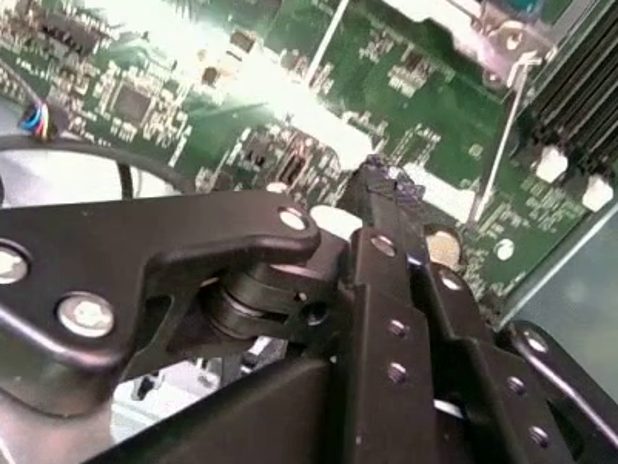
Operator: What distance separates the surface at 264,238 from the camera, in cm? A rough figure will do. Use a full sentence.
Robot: Looking through the camera, the surface at 264,238 is about 10 centimeters away.
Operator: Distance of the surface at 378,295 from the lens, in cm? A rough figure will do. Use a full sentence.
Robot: The distance from the camera to the surface at 378,295 comes out to 10 centimeters.
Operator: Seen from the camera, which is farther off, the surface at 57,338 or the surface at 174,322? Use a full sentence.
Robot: Looking at the surface at 57,338 and the surface at 174,322, the one further back is the surface at 174,322.
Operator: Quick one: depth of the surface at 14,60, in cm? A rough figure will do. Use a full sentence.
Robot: The surface at 14,60 appears at a camera distance of 21 centimeters.
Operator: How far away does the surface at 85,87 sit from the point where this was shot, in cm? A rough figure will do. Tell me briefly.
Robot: The camera depth at the surface at 85,87 is 21 centimeters.
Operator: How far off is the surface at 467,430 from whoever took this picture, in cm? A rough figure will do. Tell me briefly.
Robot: The surface at 467,430 is at a depth of 9 centimeters.
